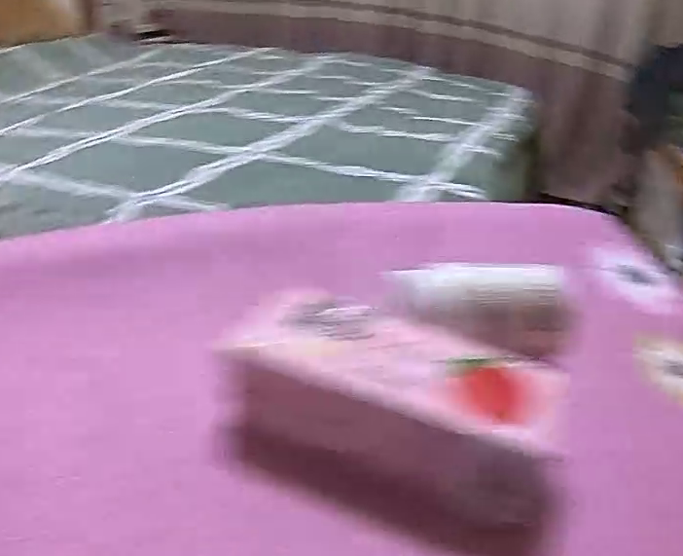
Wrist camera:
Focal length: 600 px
**Please report the distance between the lens and the spot at pixel <305, 278>. (Unit: cm) Round it. Digits only.**
32

**What's the as-the-crow-flies distance from the spot at pixel <51, 150> to the spot at pixel <305, 278>? (Unit: cm) Round it. Digits only.**
102

**What's the depth of the spot at pixel <22, 17> in this frame? (Unit: cm) Round it. Digits only.**
210

**Is the spot at pixel <355, 133> at less than 90 cm from the camera?**
Nope

**Measure how far the spot at pixel <356, 127> and the spot at pixel <378, 198> are from each other. (Unit: cm) Round it. Digits only.**
44

